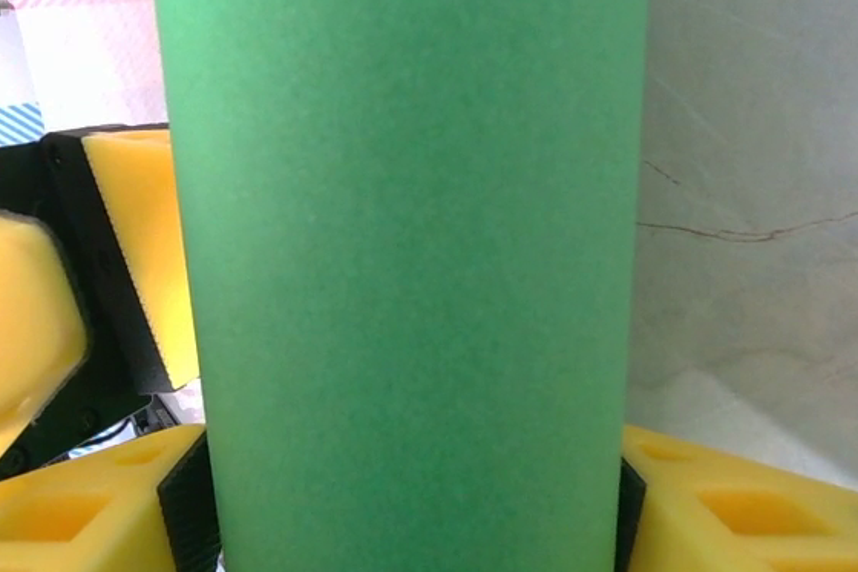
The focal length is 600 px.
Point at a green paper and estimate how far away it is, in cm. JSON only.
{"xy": [402, 39], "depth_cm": 5.3}
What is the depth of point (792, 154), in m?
0.083
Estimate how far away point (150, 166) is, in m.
0.115
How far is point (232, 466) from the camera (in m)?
0.070
